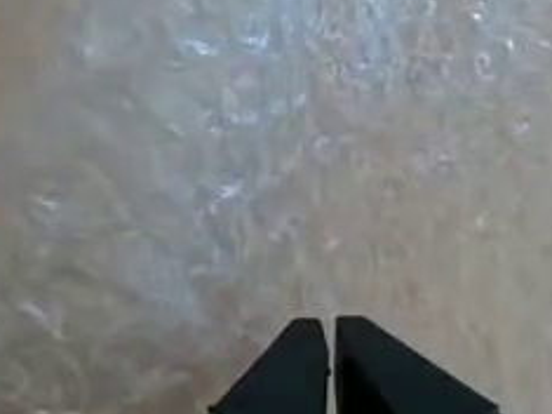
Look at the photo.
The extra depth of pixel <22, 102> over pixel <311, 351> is 1.3 inches.
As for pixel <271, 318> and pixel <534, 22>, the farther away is pixel <534, 22>.
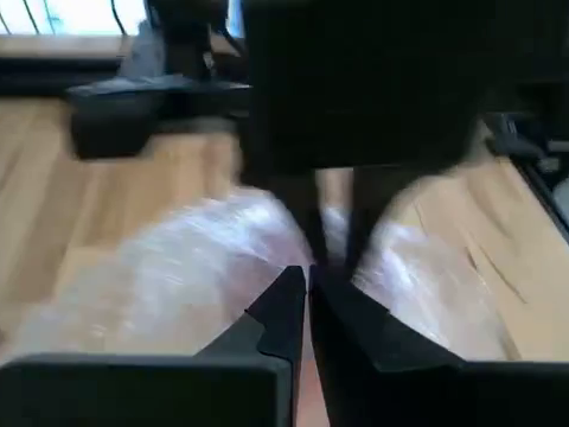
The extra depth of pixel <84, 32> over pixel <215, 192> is 6.0 inches.
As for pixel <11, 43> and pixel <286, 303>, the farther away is pixel <11, 43>.
